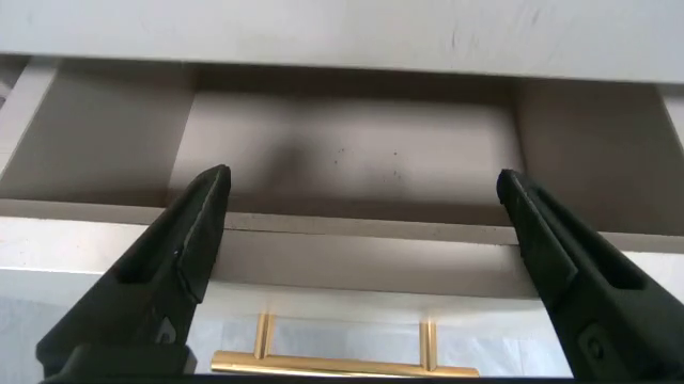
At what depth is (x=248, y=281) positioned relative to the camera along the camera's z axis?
12.1 cm

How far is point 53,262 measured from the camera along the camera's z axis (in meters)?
0.12

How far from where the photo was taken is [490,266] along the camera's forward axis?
0.393ft

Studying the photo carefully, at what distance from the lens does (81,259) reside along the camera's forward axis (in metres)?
0.12
